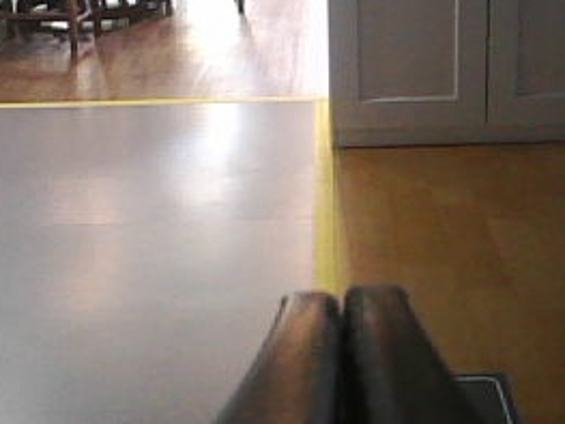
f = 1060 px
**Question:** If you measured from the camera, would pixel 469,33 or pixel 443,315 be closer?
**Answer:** pixel 443,315

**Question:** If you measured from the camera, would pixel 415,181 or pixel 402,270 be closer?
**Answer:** pixel 402,270

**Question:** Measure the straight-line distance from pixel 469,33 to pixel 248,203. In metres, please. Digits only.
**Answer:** 0.88

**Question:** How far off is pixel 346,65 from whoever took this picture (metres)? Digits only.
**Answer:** 3.23

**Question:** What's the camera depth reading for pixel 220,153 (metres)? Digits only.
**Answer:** 3.28

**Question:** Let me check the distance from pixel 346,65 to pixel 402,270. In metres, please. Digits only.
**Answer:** 0.98

